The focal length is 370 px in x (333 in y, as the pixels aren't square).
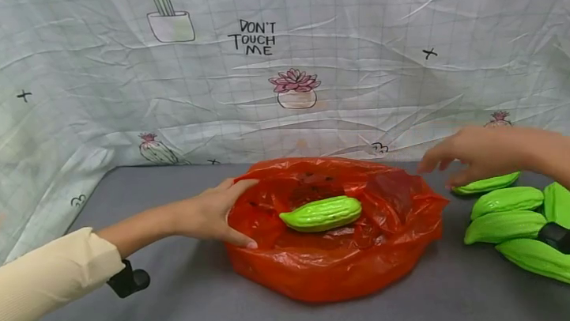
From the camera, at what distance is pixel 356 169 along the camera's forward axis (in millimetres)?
579

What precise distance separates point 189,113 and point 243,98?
0.335 feet

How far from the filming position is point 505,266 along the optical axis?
50.7cm

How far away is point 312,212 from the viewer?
1.854 ft

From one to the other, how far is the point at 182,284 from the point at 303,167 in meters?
0.260

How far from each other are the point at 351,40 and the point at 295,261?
1.182ft

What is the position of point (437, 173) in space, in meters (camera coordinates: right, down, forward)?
(0.217, 0.020, 0.507)

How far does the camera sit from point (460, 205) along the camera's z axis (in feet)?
1.930

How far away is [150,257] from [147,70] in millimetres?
324

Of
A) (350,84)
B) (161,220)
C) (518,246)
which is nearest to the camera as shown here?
(161,220)

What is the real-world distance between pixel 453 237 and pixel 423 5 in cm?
37.9

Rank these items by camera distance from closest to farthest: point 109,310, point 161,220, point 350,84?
point 161,220 < point 109,310 < point 350,84

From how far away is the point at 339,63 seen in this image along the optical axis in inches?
23.00

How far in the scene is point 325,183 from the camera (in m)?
0.633

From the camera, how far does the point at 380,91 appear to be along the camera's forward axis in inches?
24.17

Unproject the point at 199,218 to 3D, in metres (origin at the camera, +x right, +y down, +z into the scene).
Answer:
(-0.099, 0.076, 0.448)

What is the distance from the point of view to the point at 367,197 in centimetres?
57.5

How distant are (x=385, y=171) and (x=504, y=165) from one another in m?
0.214

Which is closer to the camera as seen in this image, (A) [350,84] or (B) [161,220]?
(B) [161,220]

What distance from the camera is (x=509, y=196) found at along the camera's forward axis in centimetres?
54.9

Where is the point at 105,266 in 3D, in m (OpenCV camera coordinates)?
(-0.169, 0.112, 0.371)

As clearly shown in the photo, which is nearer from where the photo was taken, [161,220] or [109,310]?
[161,220]
